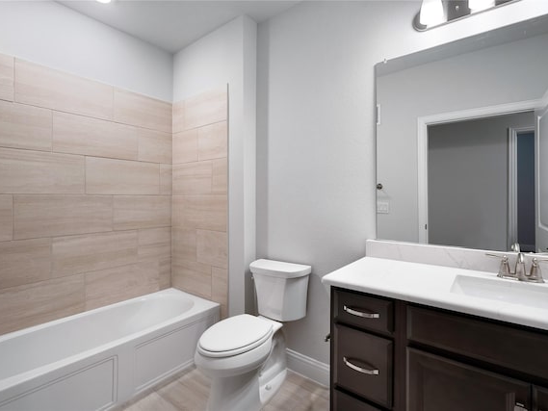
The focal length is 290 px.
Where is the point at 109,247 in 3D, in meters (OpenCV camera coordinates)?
(-1.34, 0.35, 2.39)

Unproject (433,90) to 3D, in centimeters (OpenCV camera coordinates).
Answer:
(88, -63, 157)

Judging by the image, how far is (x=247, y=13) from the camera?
2.19m

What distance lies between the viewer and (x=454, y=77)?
1491 millimetres

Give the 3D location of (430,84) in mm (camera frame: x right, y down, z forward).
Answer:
(866, -668, 1572)

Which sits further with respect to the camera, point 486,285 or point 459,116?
point 459,116

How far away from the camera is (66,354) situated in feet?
6.76

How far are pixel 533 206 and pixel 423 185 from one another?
48 centimetres

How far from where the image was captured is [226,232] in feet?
7.71

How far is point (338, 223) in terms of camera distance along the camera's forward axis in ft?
6.22

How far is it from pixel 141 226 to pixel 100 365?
116cm

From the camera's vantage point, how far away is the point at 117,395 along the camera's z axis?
1.78 m

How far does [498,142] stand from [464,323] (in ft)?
3.08

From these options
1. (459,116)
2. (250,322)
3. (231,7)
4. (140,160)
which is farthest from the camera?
(140,160)

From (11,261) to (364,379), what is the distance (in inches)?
87.4

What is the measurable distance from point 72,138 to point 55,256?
87 centimetres

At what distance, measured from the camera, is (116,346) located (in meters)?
1.77

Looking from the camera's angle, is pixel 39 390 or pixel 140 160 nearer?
pixel 39 390

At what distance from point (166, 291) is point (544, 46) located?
306 centimetres

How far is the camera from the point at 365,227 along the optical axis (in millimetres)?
1780

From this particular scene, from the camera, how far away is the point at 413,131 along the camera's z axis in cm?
164

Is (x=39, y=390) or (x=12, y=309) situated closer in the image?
(x=39, y=390)

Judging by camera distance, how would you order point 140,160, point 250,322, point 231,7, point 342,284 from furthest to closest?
1. point 140,160
2. point 231,7
3. point 250,322
4. point 342,284
